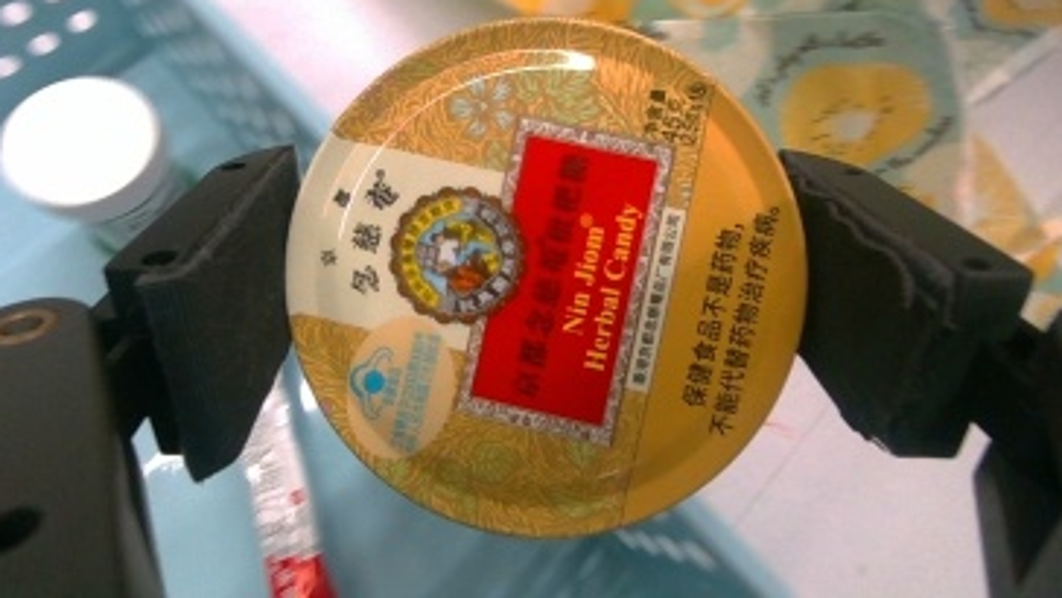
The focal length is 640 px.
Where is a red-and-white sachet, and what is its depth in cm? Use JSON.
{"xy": [287, 523], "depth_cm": 18.0}
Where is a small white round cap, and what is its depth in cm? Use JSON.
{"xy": [83, 150], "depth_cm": 17.4}
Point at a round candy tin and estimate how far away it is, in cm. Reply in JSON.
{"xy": [544, 275], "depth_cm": 7.8}
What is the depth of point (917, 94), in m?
0.207
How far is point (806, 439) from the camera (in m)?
0.227
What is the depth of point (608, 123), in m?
0.079
